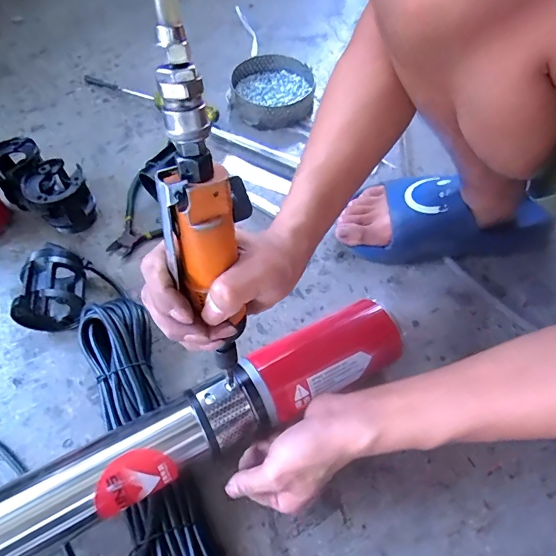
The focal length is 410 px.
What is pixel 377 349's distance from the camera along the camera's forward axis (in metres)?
0.426

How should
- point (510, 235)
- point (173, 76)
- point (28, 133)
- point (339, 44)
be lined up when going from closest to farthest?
point (173, 76) < point (510, 235) < point (28, 133) < point (339, 44)

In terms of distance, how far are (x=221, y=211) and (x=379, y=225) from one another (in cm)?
34.5

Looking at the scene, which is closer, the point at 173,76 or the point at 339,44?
the point at 173,76

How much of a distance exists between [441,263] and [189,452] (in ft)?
1.279

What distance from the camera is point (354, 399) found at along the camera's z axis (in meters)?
0.347

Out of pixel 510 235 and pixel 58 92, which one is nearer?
pixel 510 235

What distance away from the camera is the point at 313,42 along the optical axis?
2.722 ft

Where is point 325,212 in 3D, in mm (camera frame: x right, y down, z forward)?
(39, -54, 340)

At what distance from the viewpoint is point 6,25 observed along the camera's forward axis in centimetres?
82.5

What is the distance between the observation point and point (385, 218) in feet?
1.775

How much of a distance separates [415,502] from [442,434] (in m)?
0.148

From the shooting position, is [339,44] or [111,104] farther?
[339,44]

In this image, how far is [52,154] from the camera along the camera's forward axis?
64.5 centimetres

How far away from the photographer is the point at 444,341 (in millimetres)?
502

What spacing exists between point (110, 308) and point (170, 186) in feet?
0.954

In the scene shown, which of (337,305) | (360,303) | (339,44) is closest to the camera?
(360,303)

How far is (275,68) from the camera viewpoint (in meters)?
0.738

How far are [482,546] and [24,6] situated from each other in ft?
3.869

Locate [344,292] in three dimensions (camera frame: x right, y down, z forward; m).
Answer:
(0.084, 0.018, 0.526)

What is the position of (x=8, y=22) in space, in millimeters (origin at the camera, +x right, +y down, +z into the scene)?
(-544, -517, 835)

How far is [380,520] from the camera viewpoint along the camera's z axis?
401 mm

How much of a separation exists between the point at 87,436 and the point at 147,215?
0.973 feet
